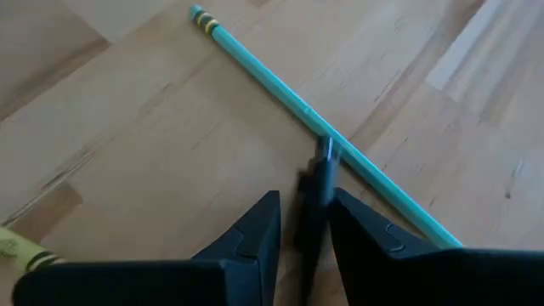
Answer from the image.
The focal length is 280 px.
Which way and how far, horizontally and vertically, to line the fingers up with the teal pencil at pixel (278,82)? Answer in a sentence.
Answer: Move the gripper 0.4 inches left and 1.7 inches up.
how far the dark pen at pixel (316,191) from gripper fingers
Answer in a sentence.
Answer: I estimate 0.3 inches.
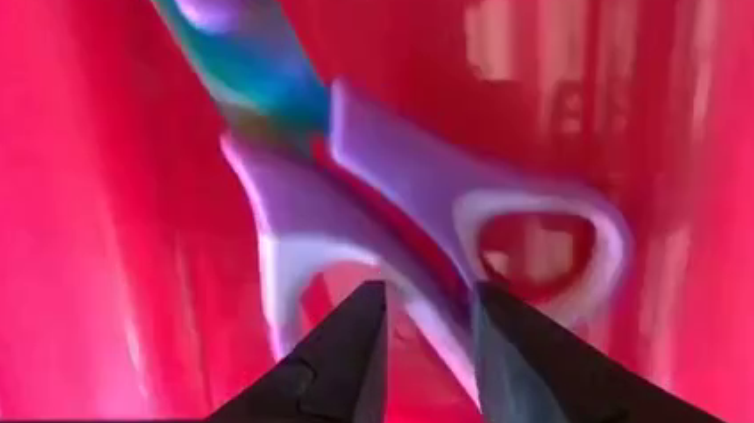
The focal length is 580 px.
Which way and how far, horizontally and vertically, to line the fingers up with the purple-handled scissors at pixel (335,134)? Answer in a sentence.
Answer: Move the gripper 0.8 inches left and 1.2 inches up.
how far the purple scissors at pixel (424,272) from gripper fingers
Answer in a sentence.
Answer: I estimate 0.5 inches.
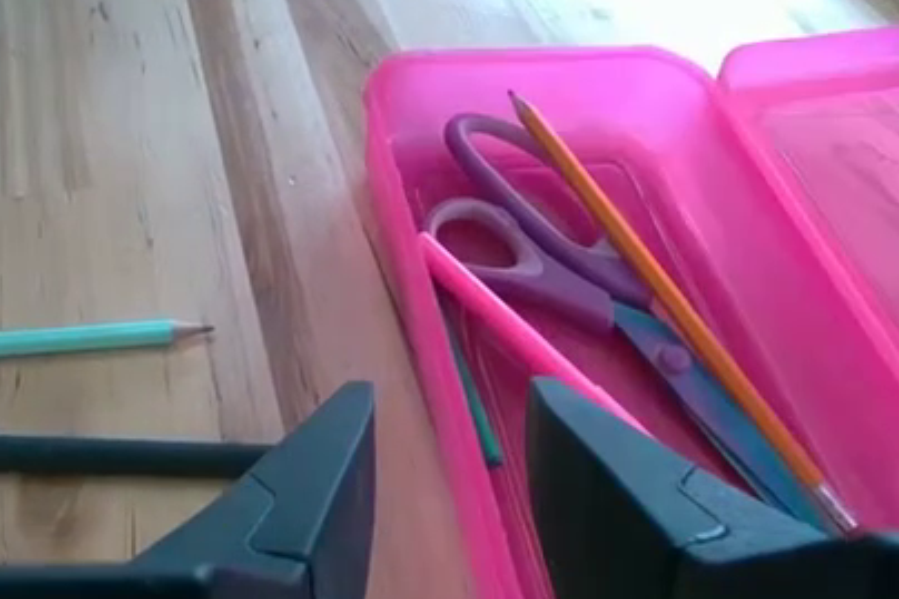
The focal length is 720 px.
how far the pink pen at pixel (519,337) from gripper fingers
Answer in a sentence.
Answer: I estimate 4.8 inches.
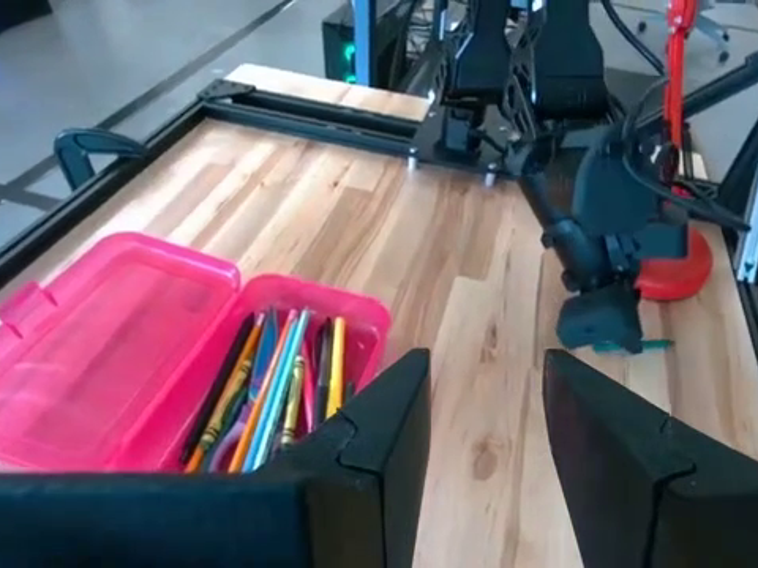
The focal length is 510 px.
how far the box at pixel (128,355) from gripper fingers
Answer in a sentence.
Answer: I estimate 17.4 inches.
